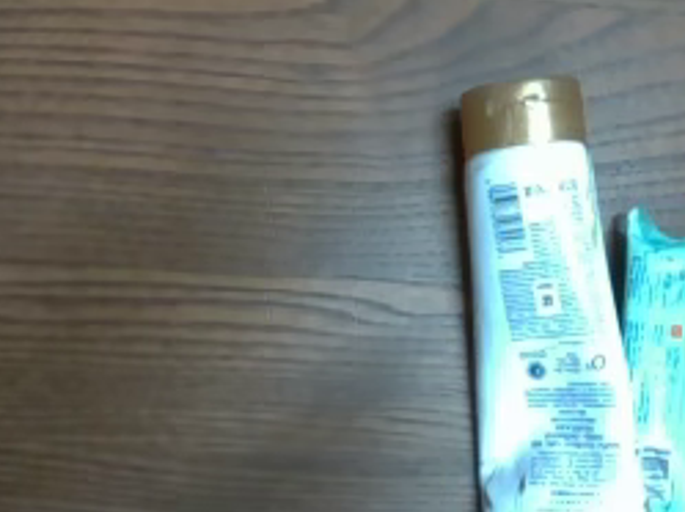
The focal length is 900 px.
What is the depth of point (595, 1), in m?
0.38
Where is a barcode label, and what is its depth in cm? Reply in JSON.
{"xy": [504, 196], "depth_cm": 33.2}
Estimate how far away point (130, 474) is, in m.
0.35
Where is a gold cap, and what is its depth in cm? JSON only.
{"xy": [529, 111], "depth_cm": 33.1}
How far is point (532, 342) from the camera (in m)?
0.34
